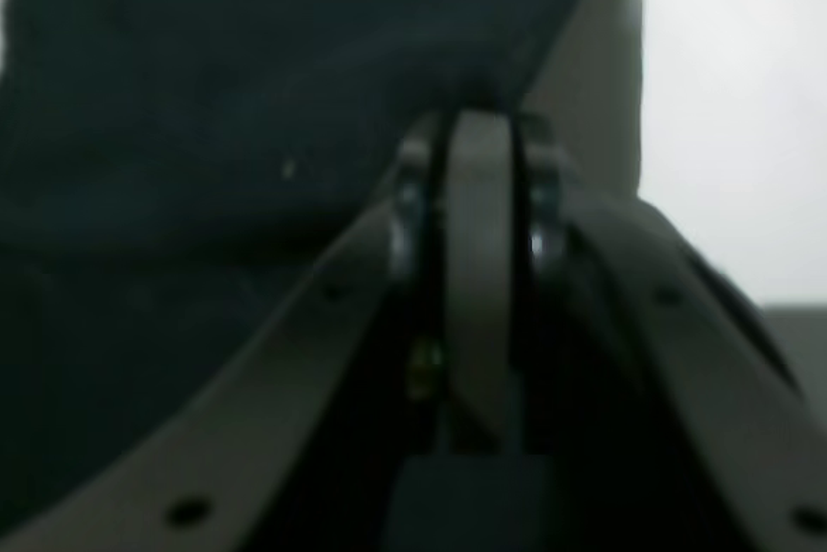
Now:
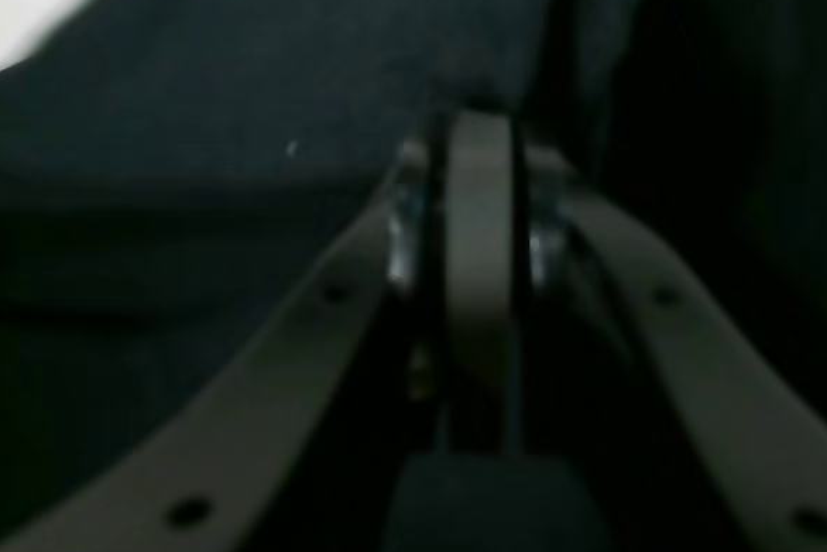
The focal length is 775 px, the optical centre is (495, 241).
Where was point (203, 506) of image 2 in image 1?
on the gripper
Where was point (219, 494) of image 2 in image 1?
on the gripper
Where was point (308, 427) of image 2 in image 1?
on the gripper
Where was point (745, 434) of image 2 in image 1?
on the gripper
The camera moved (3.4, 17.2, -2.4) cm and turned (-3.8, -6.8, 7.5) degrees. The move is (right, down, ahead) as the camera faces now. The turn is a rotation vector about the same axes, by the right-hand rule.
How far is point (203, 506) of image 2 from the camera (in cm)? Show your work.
Same point in image 1: it moves with the camera, so can't triangulate
Depth by eye ~ 5.9 cm
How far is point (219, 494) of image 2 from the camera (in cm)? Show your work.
Same point in image 1: it moves with the camera, so can't triangulate
Depth by eye ~ 5.9 cm
